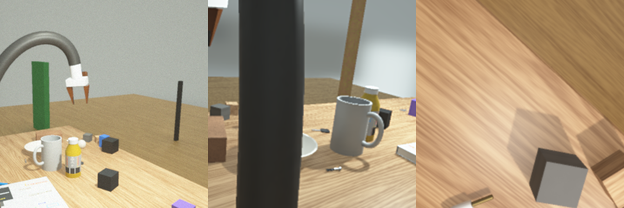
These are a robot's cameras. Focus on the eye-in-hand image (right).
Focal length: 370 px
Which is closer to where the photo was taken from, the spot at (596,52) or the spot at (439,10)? The spot at (439,10).
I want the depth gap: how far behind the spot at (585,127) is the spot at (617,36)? 70.8 centimetres.
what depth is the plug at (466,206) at 27.9 centimetres.
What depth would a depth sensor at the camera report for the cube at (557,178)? 25.9 centimetres.
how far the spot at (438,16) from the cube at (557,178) 14.2 centimetres.
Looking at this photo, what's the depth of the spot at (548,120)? 28.3 centimetres.
